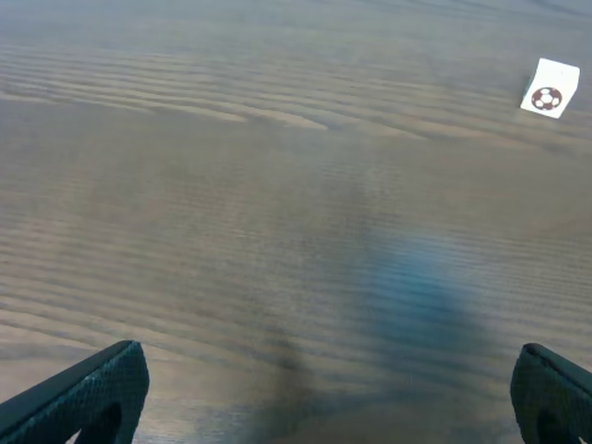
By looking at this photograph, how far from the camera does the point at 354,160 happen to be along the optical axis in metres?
0.28

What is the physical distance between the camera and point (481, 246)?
0.24 m

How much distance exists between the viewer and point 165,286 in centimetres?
22.9

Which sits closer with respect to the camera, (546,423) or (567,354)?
(546,423)

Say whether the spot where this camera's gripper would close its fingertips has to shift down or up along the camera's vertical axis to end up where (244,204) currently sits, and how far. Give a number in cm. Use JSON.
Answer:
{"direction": "up", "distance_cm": 4.5}

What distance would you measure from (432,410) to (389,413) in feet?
0.07

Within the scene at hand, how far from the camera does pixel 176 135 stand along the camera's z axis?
0.30m

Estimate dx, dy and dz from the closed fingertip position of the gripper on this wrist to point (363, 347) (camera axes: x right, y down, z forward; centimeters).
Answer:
(2.8, 3.0, 10.9)

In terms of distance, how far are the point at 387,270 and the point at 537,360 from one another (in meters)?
0.15

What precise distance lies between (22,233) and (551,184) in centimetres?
34.3

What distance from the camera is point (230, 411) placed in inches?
7.46

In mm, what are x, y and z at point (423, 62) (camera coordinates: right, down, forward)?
(114, -143, 350)

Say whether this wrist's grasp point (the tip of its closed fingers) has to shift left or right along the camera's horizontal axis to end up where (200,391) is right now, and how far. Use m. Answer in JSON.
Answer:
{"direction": "left", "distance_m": 0.052}

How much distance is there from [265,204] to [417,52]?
21.8 cm

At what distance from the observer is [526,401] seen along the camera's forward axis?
0.281 feet

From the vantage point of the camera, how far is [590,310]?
8.21 inches

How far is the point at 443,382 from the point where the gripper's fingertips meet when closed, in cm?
12.5

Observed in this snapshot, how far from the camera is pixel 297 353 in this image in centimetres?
20.4

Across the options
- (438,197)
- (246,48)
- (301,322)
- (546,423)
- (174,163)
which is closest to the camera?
(546,423)

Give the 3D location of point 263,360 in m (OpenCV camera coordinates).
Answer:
(-0.016, 0.070, 0.202)

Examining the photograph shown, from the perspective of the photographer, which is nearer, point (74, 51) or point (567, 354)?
point (567, 354)

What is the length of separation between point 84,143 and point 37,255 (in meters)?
0.09

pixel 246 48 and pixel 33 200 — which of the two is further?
pixel 246 48

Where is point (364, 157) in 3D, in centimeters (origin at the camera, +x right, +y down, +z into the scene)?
(4.9, -4.6, 28.3)

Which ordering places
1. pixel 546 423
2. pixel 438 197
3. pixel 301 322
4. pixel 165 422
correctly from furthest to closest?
pixel 438 197, pixel 301 322, pixel 165 422, pixel 546 423

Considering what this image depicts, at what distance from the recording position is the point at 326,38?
1.229 ft

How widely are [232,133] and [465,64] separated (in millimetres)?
216
